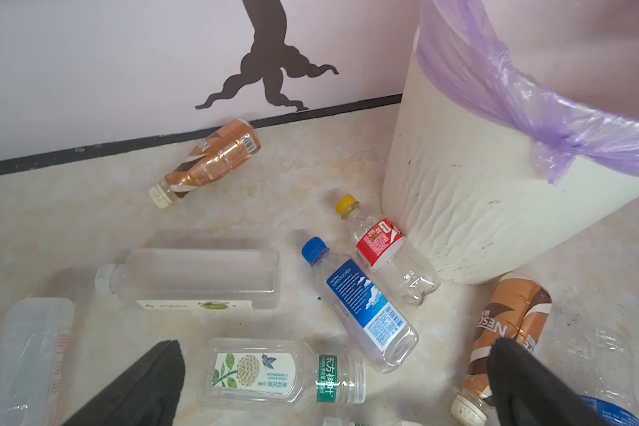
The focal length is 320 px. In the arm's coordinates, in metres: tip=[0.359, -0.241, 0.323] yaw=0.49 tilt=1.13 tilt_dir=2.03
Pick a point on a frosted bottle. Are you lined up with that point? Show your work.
Frosted bottle: pixel (383, 335)
Going straight down, the gripper lands at: (310, 424)
Error right in the image ≈ 0.074 m
Error up in the image ≈ 0.069 m
Image right, in the arm's axes = (cos(yaw), sin(yaw)) = (cos(0.49), sin(0.49)) = (0.882, 0.471)
Image up, in the arm's axes = (-sin(yaw), cos(yaw)) = (-0.471, 0.882)
Move = error right × image right + error up × image up = 0.074 × (0.882, 0.471) + 0.069 × (-0.471, 0.882) = (0.033, 0.096) m
New position = tip + move = (0.359, -0.241) + (0.033, 0.096) = (0.392, -0.145) m
Length of the move = √(0.033² + 0.096²) = 0.102 m
Lined up (within 0.02 m)? 0.102 ≥ 0.02, so no
